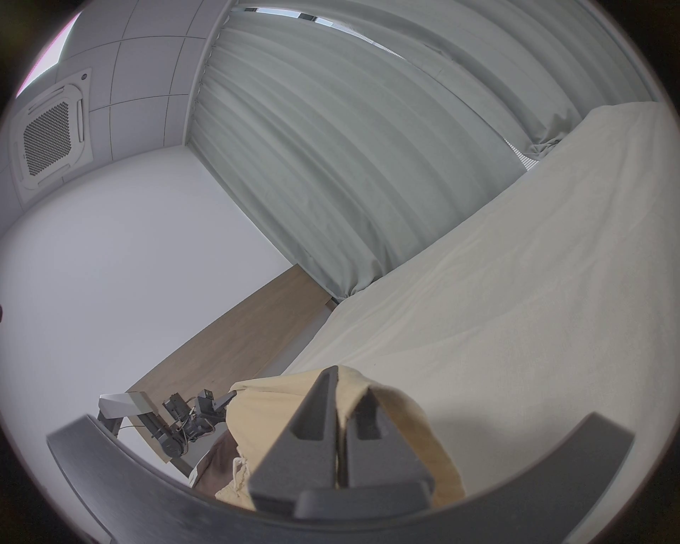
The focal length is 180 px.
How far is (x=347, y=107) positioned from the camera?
28.82 inches

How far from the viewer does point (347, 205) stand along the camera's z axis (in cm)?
106.8

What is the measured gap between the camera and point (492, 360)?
0.599ft

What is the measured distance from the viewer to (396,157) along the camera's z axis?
0.776m

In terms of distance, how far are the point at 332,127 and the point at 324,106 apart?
5.20 inches

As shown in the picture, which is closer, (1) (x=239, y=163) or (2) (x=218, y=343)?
(2) (x=218, y=343)

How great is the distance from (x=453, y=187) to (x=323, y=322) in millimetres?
1174

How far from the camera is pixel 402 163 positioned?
2.553 ft

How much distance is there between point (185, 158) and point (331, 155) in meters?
1.804

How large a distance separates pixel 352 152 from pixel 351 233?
17.92 inches

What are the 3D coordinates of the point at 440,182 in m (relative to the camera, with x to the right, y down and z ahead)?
(0.474, -0.421, 0.741)

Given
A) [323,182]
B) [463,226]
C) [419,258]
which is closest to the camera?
[463,226]

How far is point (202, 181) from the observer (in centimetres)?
140.1

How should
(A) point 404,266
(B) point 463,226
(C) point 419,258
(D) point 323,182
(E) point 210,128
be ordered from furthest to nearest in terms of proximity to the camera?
(E) point 210,128 > (D) point 323,182 > (A) point 404,266 > (C) point 419,258 > (B) point 463,226

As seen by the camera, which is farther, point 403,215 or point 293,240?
point 293,240

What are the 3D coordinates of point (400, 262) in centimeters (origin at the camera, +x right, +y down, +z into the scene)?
(35.5, -5.9, 104.6)

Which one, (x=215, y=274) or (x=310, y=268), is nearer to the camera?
(x=215, y=274)

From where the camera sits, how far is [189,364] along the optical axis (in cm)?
72.8

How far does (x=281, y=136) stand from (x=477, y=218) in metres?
1.214

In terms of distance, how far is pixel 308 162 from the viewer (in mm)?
1028

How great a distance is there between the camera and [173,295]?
2.927ft

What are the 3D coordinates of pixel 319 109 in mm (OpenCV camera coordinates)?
(-107, -886, 795)

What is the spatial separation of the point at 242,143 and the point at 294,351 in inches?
62.78
